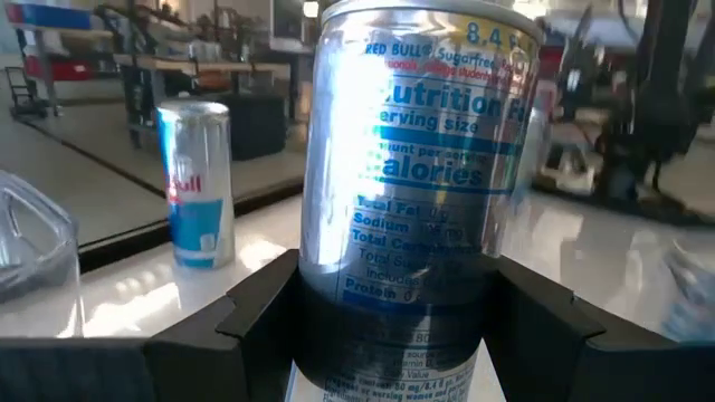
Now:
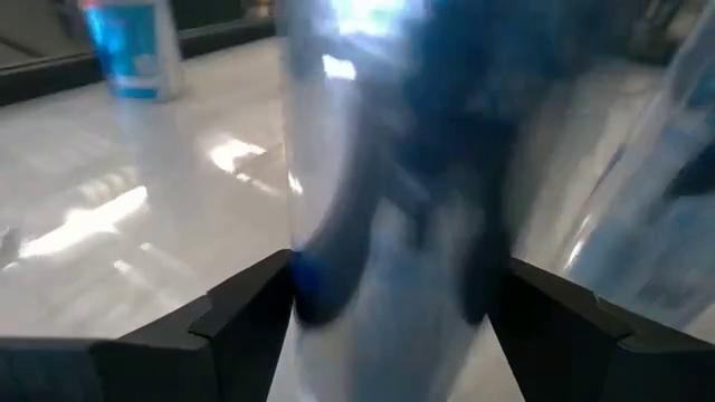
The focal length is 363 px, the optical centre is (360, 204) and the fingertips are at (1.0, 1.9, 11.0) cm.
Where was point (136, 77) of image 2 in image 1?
[199, 251]
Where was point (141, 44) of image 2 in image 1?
[207, 227]
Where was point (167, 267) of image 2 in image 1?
out of view
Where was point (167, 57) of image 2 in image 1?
[224, 238]
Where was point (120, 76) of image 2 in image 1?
[187, 250]
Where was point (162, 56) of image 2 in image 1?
[222, 234]
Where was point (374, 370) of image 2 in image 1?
out of view
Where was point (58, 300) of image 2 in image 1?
out of view
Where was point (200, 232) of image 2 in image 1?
out of view
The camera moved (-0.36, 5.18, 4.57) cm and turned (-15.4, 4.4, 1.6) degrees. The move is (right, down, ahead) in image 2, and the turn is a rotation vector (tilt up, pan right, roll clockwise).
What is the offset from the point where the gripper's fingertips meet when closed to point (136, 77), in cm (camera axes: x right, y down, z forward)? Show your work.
Same point in image 1: (199, 251)
Lens distortion: small
Without the rotation = (199, 251) rotated by (15.4, -4.4, -1.6) degrees = (164, 158)
Disparity in y = 158 − 77 = 81 px
Pixels from centre = 158 − 204 = -46 px
Depth = (focal length × move down − pixels from centre × move ahead) ÷ disparity = (363 × 5.18 − (-46) × 4.57) ÷ 81 = (1880.34 − (-210.22)) ÷ 81 = 2090.56 ÷ 81 = 25.8 cm
Right of the camera ≈ -16.1 cm
Down from the camera ≈ -9.1 cm
Offset = (right, down, depth) − fingertips = (-16.1, -9.1, 25.8) − (1.0, 1.9, 11.0) = (-17.1, -11.0, 14.8) cm
Would the fingertips close on that exact spot? no
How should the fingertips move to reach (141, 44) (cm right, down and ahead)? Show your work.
Same point in image 1: (207, 227)
Lens distortion: small
Without the rotation = (207, 227) rotated by (15.4, -4.4, -1.6) degrees = (169, 132)
Disparity in y = 132 − 44 = 88 px
Pixels from centre = 132 − 204 = -72 px
Depth = (focal length × move down − pixels from centre × move ahead) ÷ disparity = (363 × 5.18 − (-72) × 4.57) ÷ 88 = (1880.34 − (-329.04)) ÷ 88 = 2209.38 ÷ 88 = 25.1 cm
Right of the camera ≈ -15.4 cm
Down from the camera ≈ -11.3 cm
Offset = (right, down, depth) − fingertips = (-15.4, -11.3, 25.1) − (1.0, 1.9, 11.0) = (-16.4, -13.2, 14.1) cm
Would the fingertips close on that exact spot? no
